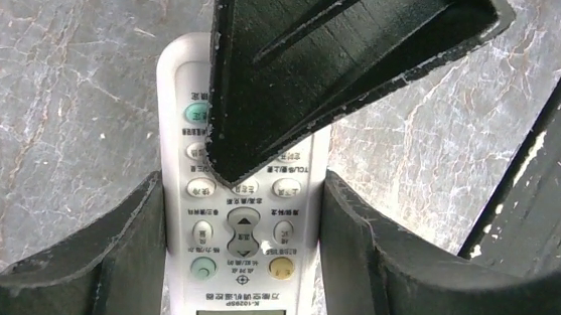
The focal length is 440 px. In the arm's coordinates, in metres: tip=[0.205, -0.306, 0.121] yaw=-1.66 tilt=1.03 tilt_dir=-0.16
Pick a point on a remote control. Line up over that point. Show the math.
Remote control: pixel (241, 229)
Going straight down, the gripper lands at: (226, 188)
Gap right in the picture ~ -0.004 m
Gap up in the picture ~ -0.014 m
Picture right, in the arm's axes = (cos(yaw), sin(yaw)) = (cos(-1.66), sin(-1.66)) = (-0.089, -0.996)
Picture up, in the arm's axes = (-sin(yaw), cos(yaw)) = (0.996, -0.089)
Move = gap right * picture right + gap up * picture up = -0.004 * (-0.089, -0.996) + (-0.014) * (0.996, -0.089) = (-0.014, 0.005) m
Target = tip + move = (0.205, -0.306) + (-0.014, 0.005) = (0.191, -0.301) m
Distance to move = sqrt((-0.014)**2 + 0.005**2) = 0.015 m
Already lined up (within 0.02 m)? 0.015 < 0.02, so yes
